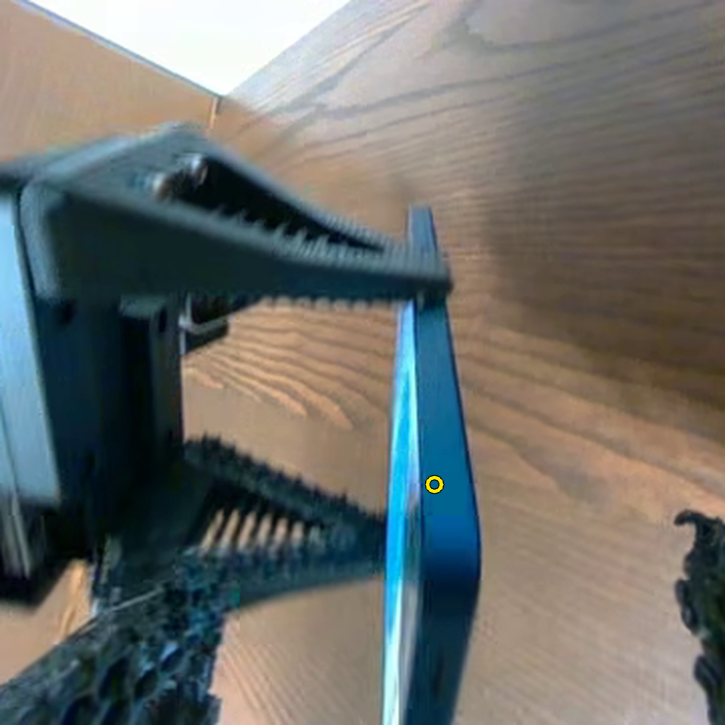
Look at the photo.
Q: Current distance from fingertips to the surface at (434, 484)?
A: 2.3 cm
